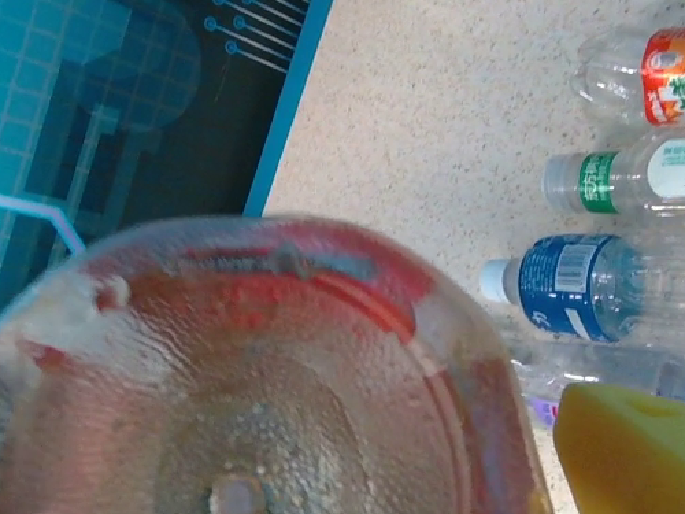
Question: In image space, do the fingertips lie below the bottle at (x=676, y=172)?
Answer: Yes.

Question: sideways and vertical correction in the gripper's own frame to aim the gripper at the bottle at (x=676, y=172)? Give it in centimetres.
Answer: Right: 19.7 cm, down: 3.3 cm.

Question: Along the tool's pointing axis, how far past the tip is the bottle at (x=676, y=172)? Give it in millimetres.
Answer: 192 mm.

